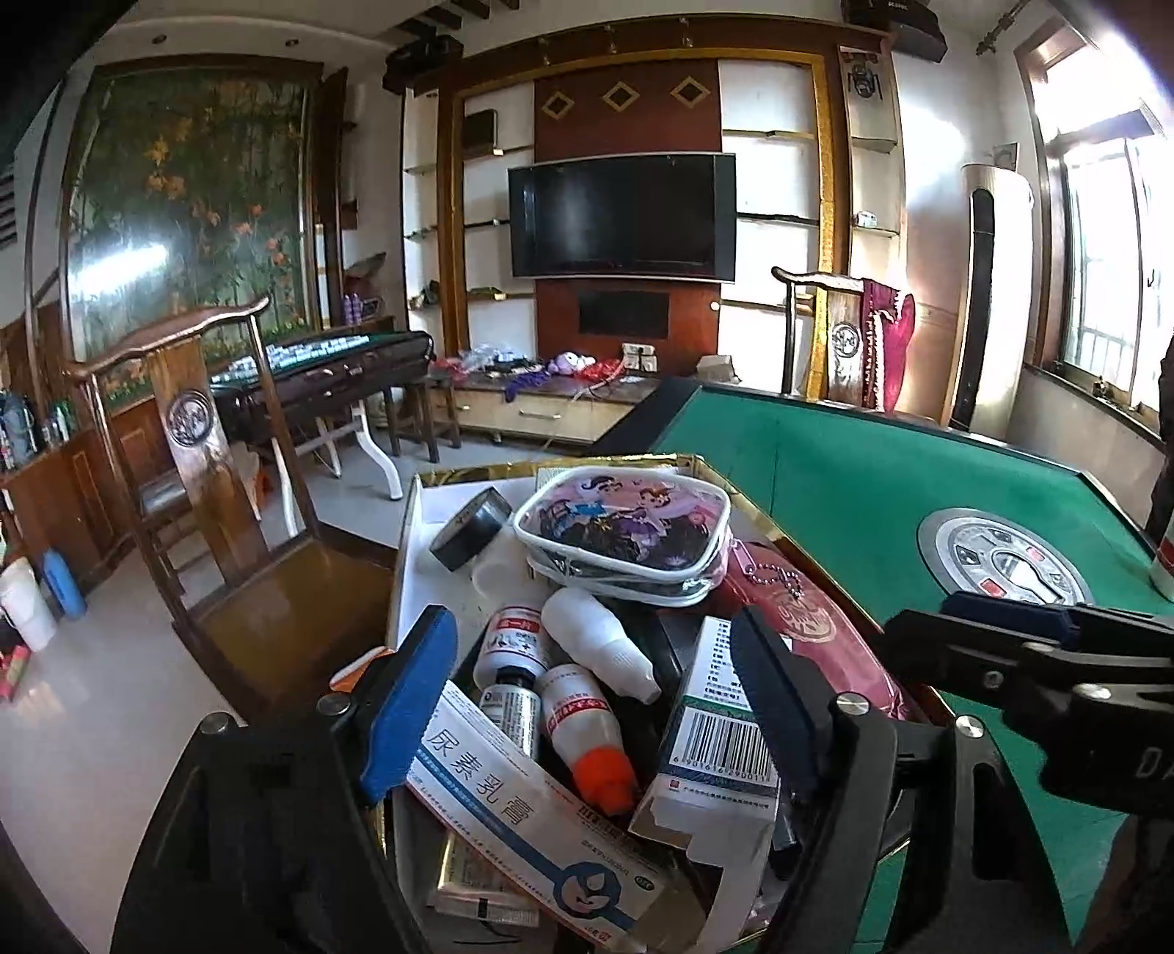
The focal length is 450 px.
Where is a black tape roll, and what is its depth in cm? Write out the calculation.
Location: (469, 529)
Endpoints: (439, 562), (504, 497)
Apparent size = √((504 − 439)² + (562 − 497)²) = 92 px
Physical size ≈ 5.3 cm
Depth = focal length × physical size / apparent size = 450 × 5.3 / 92 = 25.9 cm
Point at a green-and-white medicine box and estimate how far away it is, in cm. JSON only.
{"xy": [723, 722], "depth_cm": 11.1}
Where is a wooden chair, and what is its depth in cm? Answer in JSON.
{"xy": [221, 514], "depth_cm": 60.3}
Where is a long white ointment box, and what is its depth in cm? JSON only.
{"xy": [528, 800], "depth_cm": 11.1}
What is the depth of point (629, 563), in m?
0.176
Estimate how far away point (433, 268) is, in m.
2.485
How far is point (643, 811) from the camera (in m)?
0.096
